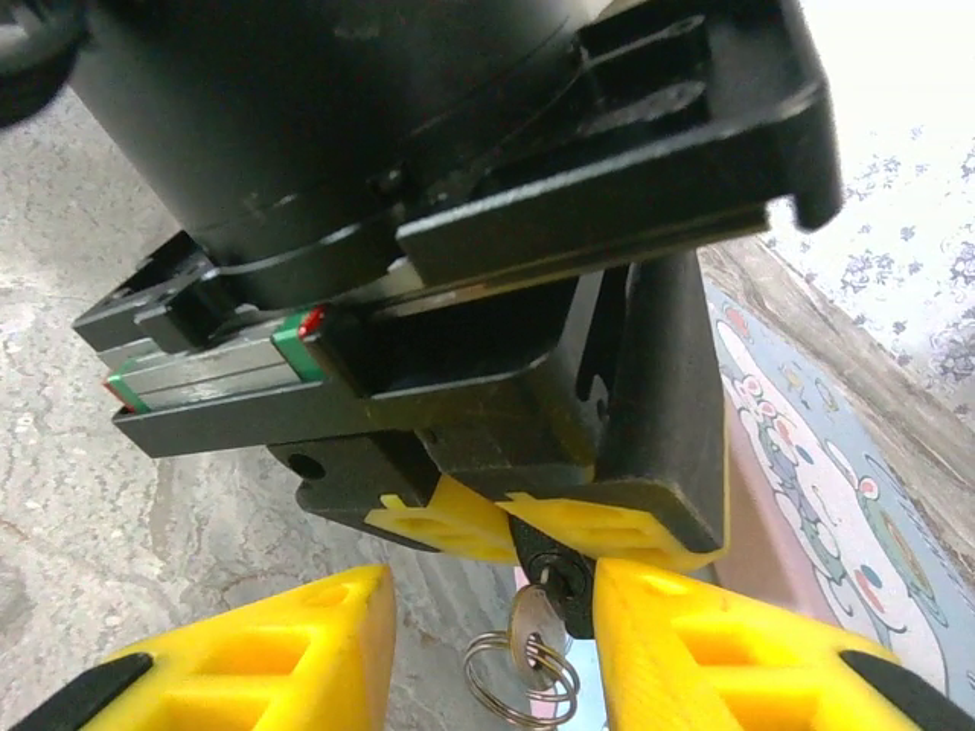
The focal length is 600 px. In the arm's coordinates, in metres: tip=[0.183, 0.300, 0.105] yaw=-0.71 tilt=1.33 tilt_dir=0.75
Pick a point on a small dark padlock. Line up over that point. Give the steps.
Small dark padlock: at (567, 587)
Where the gripper would land: (496, 591)
Gap right in the picture ~ 0.017 m
Gap up in the picture ~ 0.008 m
Picture right, in the arm's axes = (cos(yaw), sin(yaw)) = (cos(-0.71), sin(-0.71)) = (0.758, -0.652)
Picture up, in the arm's axes = (-sin(yaw), cos(yaw)) = (0.652, 0.758)
Move = gap right * picture right + gap up * picture up = 0.017 * (0.758, -0.652) + 0.008 * (0.652, 0.758) = (0.018, -0.005) m
Target = tip + move = (0.183, 0.300) + (0.018, -0.005) = (0.201, 0.295) m
Distance to move = sqrt(0.018**2 + (-0.005)**2) = 0.019 m
Lined up before moving (within 0.02 m)? 0.019 < 0.02, so yes
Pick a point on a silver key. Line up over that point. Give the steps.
Silver key: at (533, 623)
Where the gripper would land: (496, 591)
Gap right in the picture ~ 0.011 m
Gap up in the picture ~ 0.001 m
Picture right, in the arm's axes = (cos(yaw), sin(yaw)) = (cos(-0.71), sin(-0.71)) = (0.758, -0.652)
Picture up, in the arm's axes = (-sin(yaw), cos(yaw)) = (0.652, 0.758)
Move = gap right * picture right + gap up * picture up = 0.011 * (0.758, -0.652) + 0.001 * (0.652, 0.758) = (0.009, -0.006) m
Target = tip + move = (0.183, 0.300) + (0.009, -0.006) = (0.192, 0.294) m
Distance to move = sqrt(0.009**2 + (-0.006)**2) = 0.011 m
Lined up before moving (within 0.02 m)? 0.011 < 0.02, so yes
